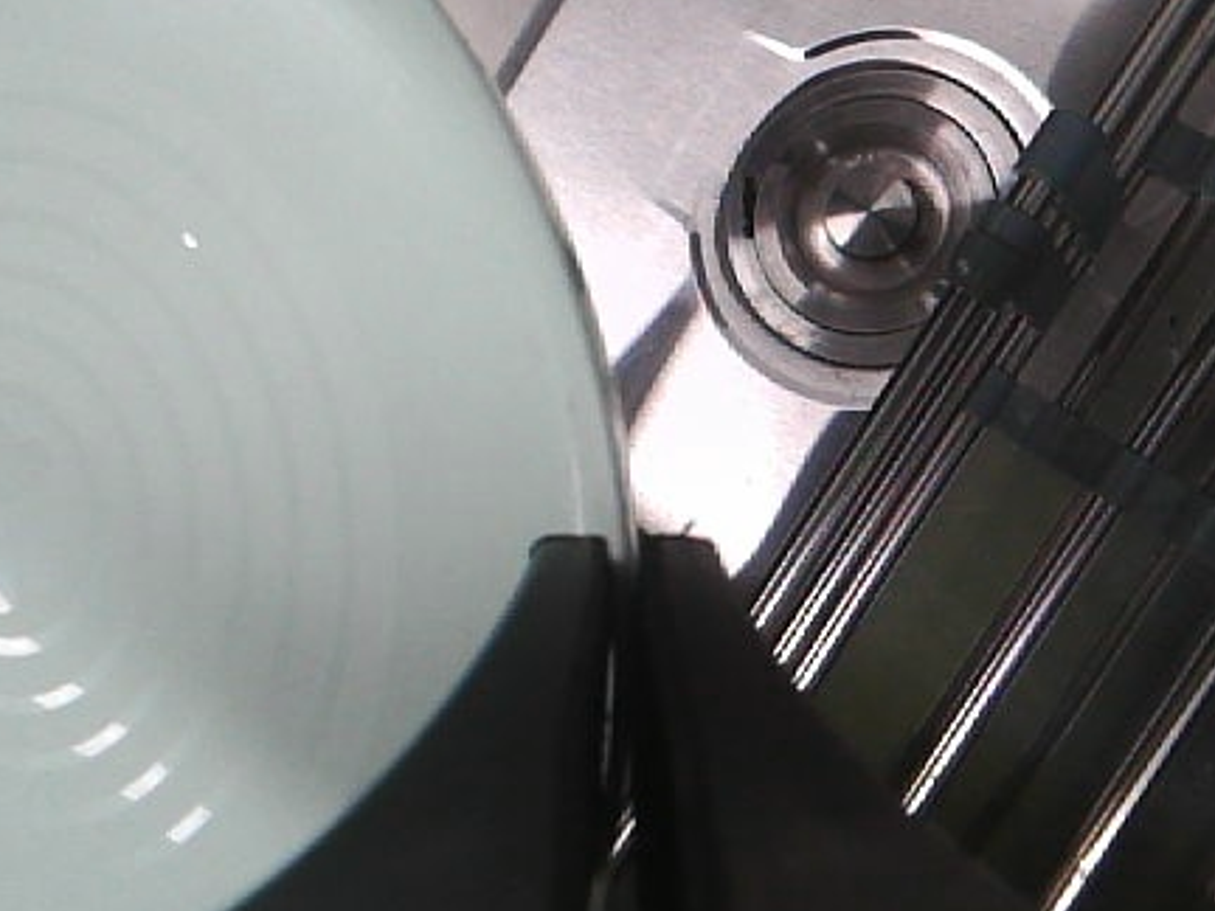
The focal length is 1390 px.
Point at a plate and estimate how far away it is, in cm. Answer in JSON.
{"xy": [170, 397], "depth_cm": 15.7}
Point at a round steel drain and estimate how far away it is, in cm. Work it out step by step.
Pixel: (850, 195)
Edge pixels: (759, 363), (948, 37)
Apparent span = sqrt((948 - 759)^2 + (363 - 37)^2) = 377 px
Actual span ≈ 13.6 cm
Distance from the camera = focal length * actual span / apparent span = 1390 * 13.6 / 377 = 50.1 cm
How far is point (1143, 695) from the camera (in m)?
0.353
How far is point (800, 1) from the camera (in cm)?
52.7
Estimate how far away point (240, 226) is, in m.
0.153
